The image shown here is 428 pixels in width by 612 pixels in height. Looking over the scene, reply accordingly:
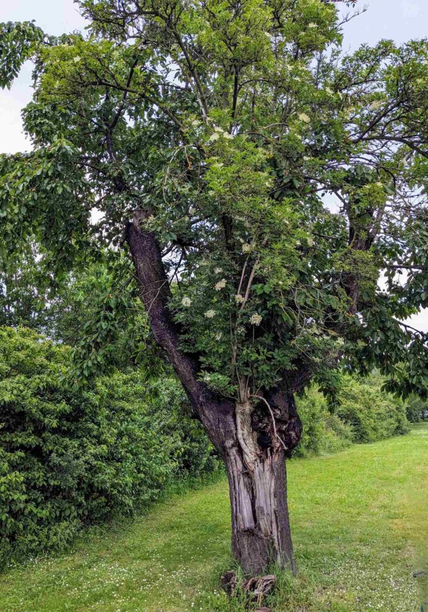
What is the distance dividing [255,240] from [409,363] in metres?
2.64

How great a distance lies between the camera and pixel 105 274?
40.3 ft

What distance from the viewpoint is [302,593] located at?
4500 mm

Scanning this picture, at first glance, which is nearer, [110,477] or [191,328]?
[191,328]

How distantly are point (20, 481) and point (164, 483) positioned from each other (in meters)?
4.61

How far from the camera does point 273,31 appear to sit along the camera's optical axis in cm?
579

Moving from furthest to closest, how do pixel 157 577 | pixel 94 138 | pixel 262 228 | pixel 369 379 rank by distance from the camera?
pixel 369 379
pixel 94 138
pixel 157 577
pixel 262 228

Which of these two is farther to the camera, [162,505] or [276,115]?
[162,505]

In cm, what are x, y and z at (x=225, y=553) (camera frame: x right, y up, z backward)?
(16, -322, -604)

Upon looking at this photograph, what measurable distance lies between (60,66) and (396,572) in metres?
7.00

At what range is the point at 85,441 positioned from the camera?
7121 millimetres

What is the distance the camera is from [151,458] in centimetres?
874

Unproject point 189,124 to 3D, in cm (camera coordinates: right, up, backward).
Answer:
(-28, 206, -525)

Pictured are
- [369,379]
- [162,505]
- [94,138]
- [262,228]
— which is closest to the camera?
[262,228]

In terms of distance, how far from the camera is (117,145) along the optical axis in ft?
22.2

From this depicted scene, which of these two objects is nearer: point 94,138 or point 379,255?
point 379,255

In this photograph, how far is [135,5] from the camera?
19.2ft

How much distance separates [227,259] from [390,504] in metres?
6.58

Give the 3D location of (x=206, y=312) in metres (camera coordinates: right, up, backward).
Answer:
(-0.07, -0.06, -4.77)

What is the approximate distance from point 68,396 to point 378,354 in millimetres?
4579

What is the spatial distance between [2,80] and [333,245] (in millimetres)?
5325

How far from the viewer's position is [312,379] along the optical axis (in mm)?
5801

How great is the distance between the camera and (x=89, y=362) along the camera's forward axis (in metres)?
5.76
